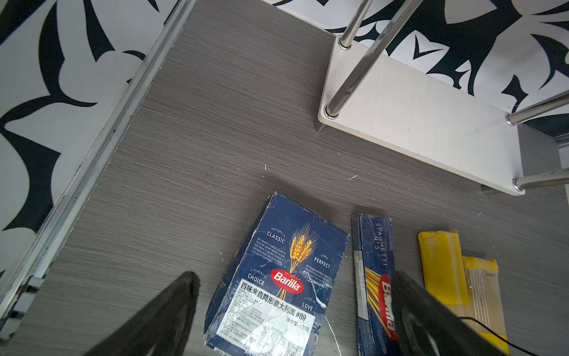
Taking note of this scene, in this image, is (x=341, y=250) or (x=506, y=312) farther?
(x=506, y=312)

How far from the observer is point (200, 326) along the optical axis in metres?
0.294

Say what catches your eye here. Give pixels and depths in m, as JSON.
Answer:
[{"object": "wide blue Barilla pack", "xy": [277, 278], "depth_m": 0.269}]

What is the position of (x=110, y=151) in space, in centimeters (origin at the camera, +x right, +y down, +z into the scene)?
(-29.7, -3.1, 32.6)

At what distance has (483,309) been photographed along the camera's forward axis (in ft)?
1.272

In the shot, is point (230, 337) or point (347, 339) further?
point (347, 339)

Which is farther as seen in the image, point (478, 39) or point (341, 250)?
point (478, 39)

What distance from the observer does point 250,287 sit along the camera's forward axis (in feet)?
0.856

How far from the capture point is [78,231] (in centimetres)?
29.1

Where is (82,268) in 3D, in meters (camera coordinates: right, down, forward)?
(-0.294, 0.129, 0.281)

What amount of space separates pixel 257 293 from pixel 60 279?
0.274 meters

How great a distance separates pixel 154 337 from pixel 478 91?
2.865 feet

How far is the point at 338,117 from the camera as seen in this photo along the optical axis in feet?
1.226

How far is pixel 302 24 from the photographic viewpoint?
498 mm

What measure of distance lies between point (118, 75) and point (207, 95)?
0.168m

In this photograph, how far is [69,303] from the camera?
0.882 feet

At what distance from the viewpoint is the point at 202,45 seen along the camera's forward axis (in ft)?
1.371

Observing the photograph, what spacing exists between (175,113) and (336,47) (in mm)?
345
